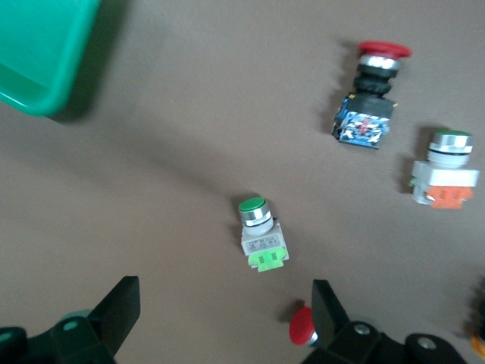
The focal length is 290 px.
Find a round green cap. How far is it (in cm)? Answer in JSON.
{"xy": [251, 204], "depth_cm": 26.5}
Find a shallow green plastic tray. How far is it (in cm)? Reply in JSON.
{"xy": [44, 33], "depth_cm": 23.8}
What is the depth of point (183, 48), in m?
0.239
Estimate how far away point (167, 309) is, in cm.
32.4
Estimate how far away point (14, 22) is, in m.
0.236
